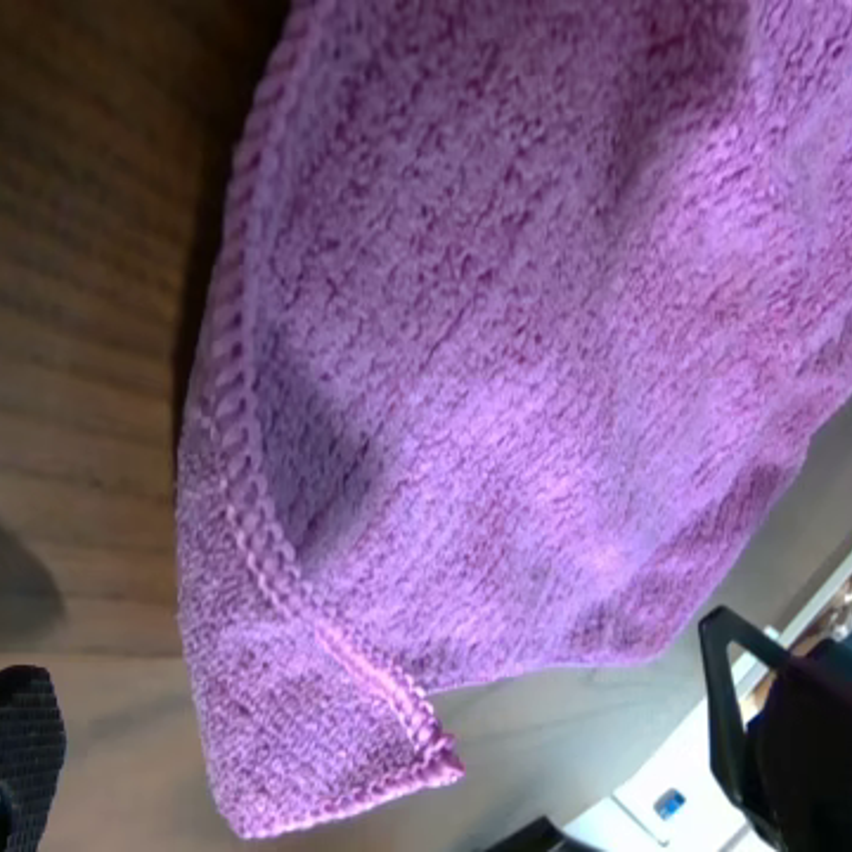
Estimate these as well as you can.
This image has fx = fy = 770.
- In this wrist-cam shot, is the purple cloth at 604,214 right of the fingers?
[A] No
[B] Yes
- B
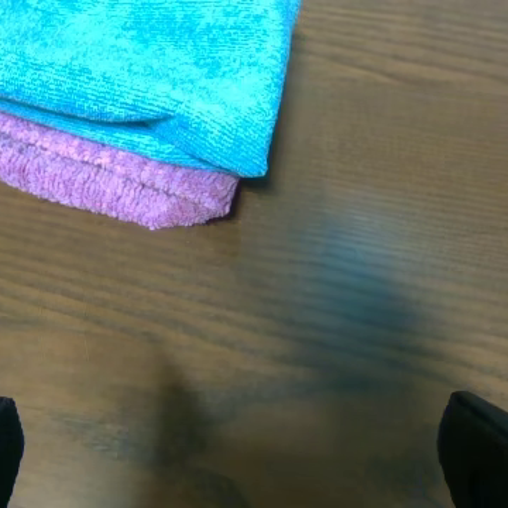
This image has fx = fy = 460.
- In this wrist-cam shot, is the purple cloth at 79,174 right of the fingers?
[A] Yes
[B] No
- B
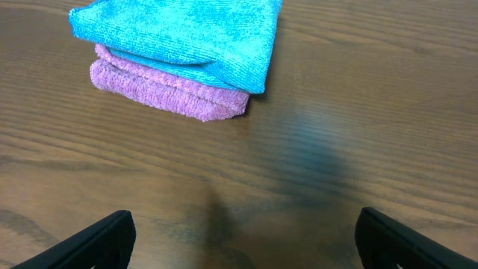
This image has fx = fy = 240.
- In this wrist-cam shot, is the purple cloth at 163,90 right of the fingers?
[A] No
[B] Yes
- A
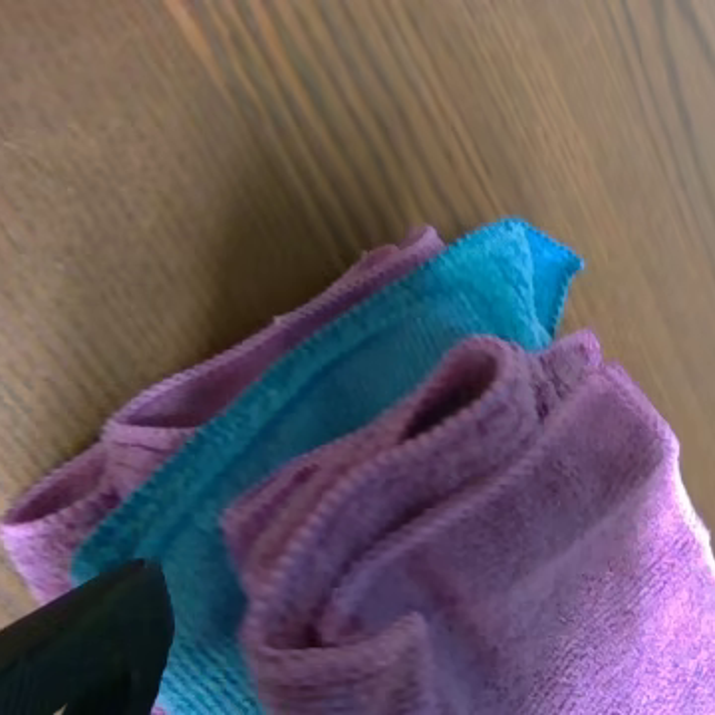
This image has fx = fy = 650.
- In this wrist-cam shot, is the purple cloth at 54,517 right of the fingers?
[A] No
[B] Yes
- A
